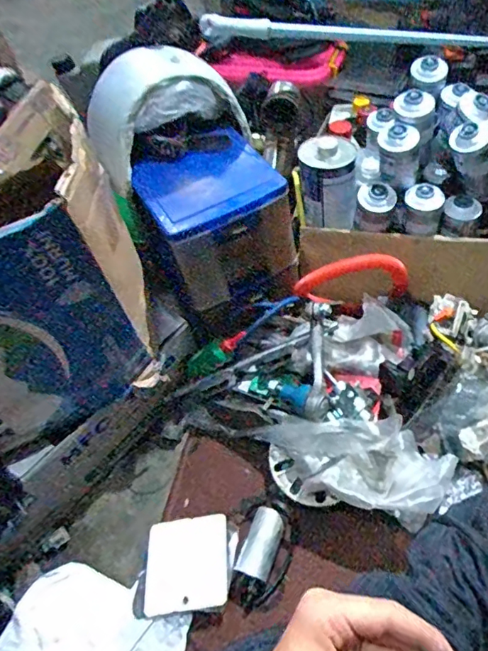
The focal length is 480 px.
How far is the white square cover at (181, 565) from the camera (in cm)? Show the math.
Endpoints: (187, 518), (187, 612)
True size ≈ 12.5 cm
Size in the image = 612 − 518 = 94 px
Distance = focal length × true size ÷ size in the image = 480 × 12.5 ÷ 94 = 63.8 cm
